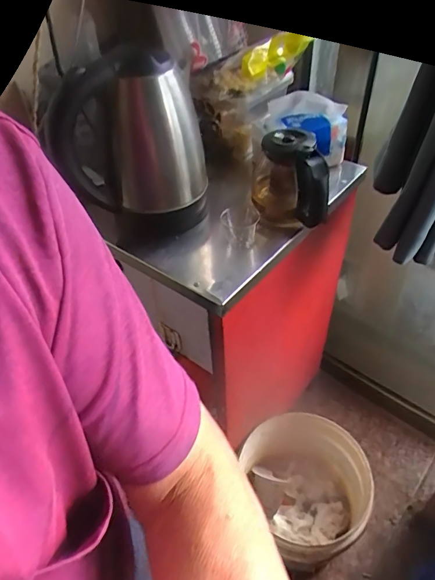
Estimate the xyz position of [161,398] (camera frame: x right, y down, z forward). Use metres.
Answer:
(-0.036, 0.069, 0.279)

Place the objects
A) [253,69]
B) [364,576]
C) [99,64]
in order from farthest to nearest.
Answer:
1. [364,576]
2. [253,69]
3. [99,64]

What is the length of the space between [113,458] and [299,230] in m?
0.49

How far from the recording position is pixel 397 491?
3.506 feet

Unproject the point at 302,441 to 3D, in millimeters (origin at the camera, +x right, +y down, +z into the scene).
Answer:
(196, 352, 1009)

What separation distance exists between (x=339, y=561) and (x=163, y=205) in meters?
0.86

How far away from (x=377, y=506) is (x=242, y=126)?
0.93m

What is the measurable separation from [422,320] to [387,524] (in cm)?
54.9

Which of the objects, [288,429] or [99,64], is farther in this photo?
[288,429]

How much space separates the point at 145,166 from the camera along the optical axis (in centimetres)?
63.6

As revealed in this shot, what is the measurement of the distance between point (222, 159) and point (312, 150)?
0.874ft

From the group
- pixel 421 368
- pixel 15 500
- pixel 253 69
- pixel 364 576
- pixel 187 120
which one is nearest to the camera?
pixel 15 500

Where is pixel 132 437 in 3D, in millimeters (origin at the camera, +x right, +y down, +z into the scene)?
(-53, 92, 271)

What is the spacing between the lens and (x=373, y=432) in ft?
3.90

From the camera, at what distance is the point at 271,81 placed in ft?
2.56

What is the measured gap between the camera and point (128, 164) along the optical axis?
0.63 m

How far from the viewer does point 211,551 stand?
26.7 centimetres

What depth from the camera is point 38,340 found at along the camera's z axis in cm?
21.3

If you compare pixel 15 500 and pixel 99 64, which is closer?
pixel 15 500

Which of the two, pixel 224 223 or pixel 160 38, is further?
pixel 160 38

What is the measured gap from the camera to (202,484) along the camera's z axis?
28.9 cm

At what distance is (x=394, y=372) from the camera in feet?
4.88

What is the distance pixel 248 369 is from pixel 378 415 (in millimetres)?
603
